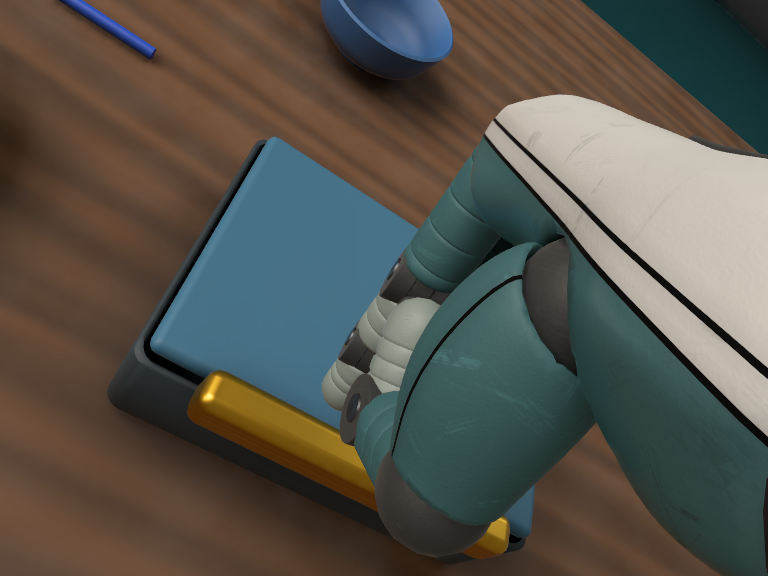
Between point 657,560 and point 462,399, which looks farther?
point 657,560

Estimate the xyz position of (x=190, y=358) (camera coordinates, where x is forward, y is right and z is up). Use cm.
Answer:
(21.7, -6.7, -2.4)

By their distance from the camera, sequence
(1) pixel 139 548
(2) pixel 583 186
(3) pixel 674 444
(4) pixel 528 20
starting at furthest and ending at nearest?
(4) pixel 528 20
(1) pixel 139 548
(2) pixel 583 186
(3) pixel 674 444

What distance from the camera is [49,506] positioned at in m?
0.226

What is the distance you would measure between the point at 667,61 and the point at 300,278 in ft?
3.626

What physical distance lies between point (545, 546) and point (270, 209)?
9.04 inches

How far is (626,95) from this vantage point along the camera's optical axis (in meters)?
0.678

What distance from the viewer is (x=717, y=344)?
0.199 feet

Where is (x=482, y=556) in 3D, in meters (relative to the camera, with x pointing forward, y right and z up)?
(0.241, 0.038, -0.102)

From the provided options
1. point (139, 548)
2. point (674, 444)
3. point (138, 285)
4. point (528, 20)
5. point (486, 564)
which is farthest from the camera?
point (528, 20)

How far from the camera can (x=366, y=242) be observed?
0.287 metres

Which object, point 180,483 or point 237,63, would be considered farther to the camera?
point 237,63

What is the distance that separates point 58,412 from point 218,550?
0.269 feet

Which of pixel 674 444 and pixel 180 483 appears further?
pixel 180 483

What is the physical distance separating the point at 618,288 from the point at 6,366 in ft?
0.788

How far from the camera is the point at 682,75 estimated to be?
1.145m

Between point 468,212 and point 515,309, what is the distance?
59 millimetres

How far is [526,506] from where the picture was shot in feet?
0.873

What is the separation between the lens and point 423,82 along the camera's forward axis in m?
0.480

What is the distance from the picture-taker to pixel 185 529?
24.7 centimetres

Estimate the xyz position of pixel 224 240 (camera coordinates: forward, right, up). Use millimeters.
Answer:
(246, -62, 19)

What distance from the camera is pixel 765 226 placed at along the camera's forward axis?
63mm

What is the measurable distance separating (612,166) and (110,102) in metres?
0.298
